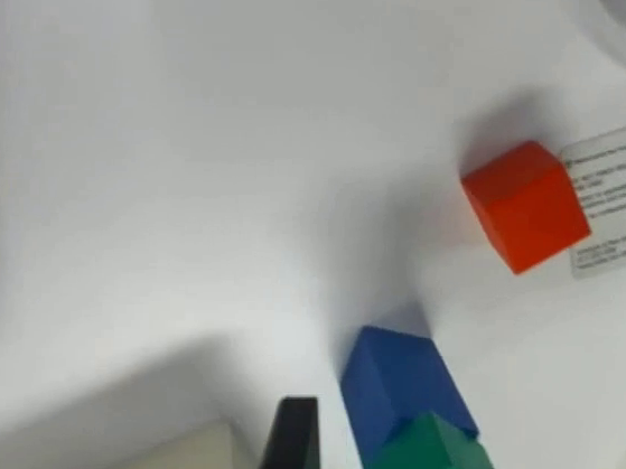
Query: If a robot sorting these two by position mixed up its rule and ordered them right-to-left instead of left-to-right, which comes first, the red flat-faced block @ column 519, row 189 or the bright-blue flat-sided block @ column 399, row 385?
Result: The red flat-faced block.
Query: If a spotlight crossed the photo starting at the left edge, would it light the red flat-faced block @ column 519, row 189 before or after lighting the centre?
Result: After.
Query: If someone viewed this photo upside down, would the red flat-faced block @ column 519, row 189 look lower than the bright-blue flat-sided block @ column 399, row 385 to them?
Result: Yes.
Query: If a loop walks image rows from top to bottom, which of the bright-blue flat-sided block @ column 399, row 385 or the red flat-faced block @ column 519, row 189 does it hit last?
Result: The bright-blue flat-sided block.
